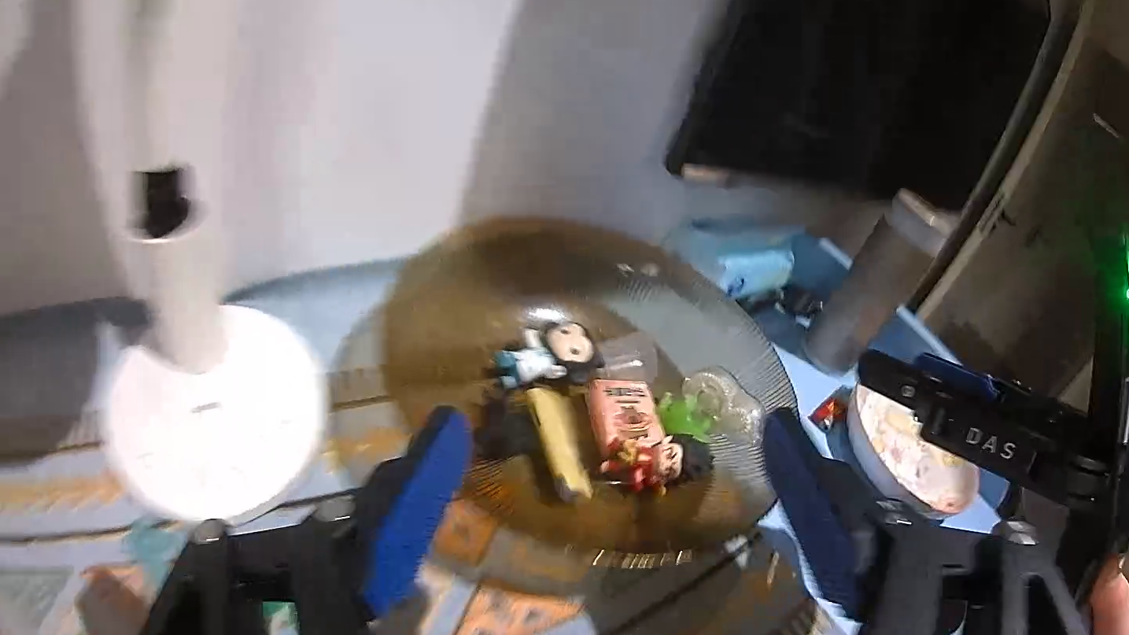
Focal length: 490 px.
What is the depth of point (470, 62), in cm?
28.3
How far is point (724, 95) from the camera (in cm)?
27.8
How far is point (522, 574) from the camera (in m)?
0.23
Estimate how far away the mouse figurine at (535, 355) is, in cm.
34.3
